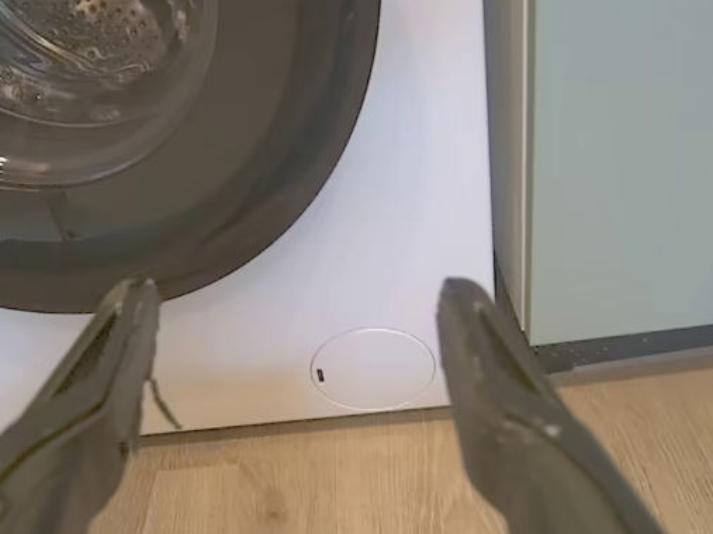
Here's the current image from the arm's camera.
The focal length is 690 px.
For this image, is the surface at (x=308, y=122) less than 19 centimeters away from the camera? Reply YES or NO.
NO
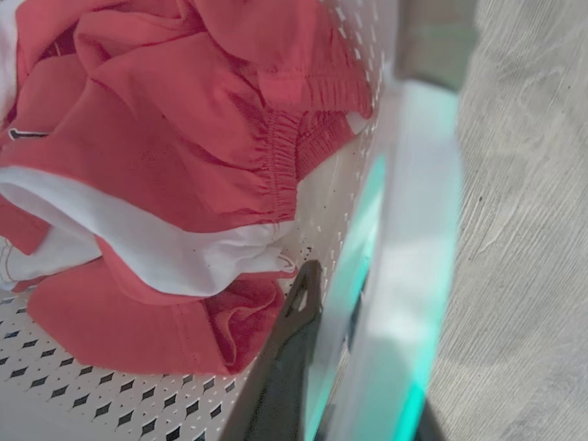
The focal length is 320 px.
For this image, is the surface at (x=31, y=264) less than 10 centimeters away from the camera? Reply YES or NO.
NO
